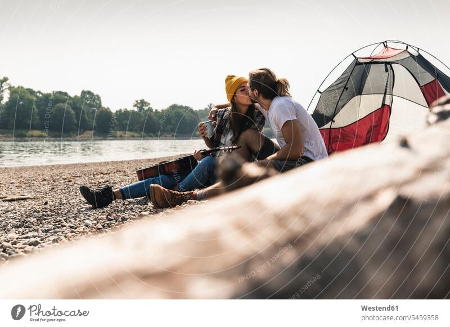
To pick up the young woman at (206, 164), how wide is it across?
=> around 0.48 m
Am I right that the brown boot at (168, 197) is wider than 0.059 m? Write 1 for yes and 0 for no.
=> 1
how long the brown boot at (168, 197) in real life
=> around 0.33 m
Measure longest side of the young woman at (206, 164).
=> around 1.59 m
